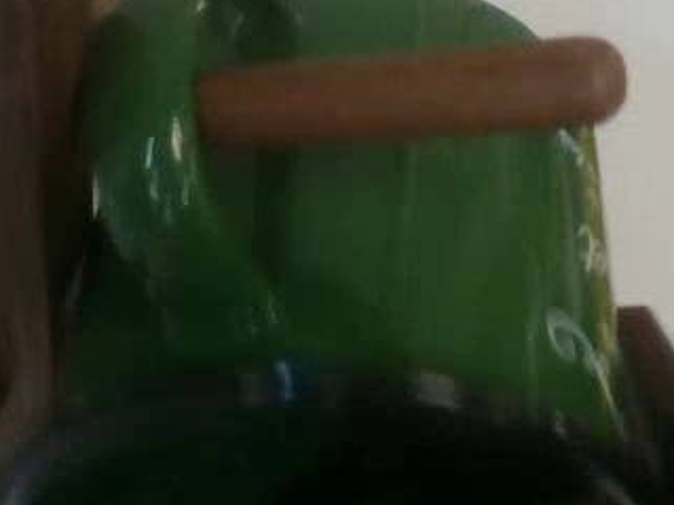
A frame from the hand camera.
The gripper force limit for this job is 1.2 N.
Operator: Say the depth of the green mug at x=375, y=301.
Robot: 142 mm.
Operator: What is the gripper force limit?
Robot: 1.2 N
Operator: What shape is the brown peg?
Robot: It is a straight rod with a rounded end.
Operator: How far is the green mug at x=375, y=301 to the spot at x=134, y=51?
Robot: 40 mm.
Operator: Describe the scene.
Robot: A shiny green mug fills most of the blurry close-up view, with a brown peg across its upper part. Pale markings run along the mug's right side, and a dark curved area lies along the bottom. The background at the upper right is plain and pale.
